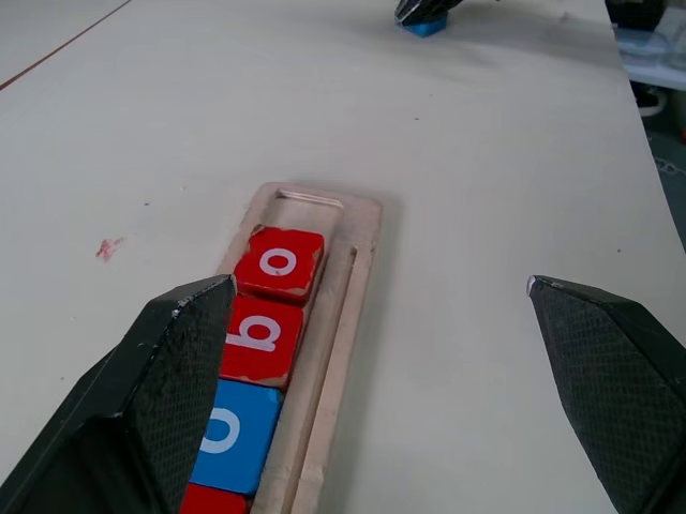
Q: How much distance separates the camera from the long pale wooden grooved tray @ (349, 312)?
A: 15.8 cm
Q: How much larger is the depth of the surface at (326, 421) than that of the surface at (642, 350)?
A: 7.0 cm
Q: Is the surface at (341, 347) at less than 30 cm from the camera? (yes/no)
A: yes
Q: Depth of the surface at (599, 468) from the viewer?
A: 7.6 cm
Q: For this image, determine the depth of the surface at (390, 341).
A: 15.5 cm
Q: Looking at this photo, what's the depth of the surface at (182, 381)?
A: 7.1 cm
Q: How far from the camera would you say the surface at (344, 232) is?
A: 18.2 cm
